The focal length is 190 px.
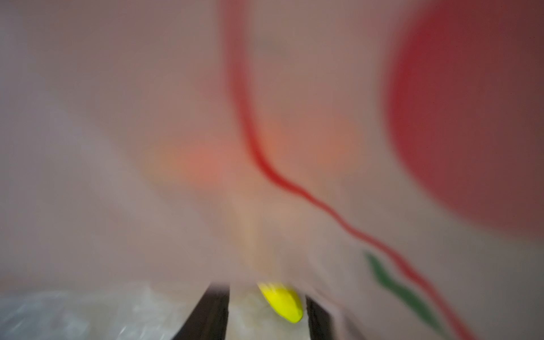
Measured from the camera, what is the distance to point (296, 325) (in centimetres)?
19.9

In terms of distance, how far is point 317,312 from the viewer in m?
0.070

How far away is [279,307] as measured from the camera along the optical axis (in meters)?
0.190
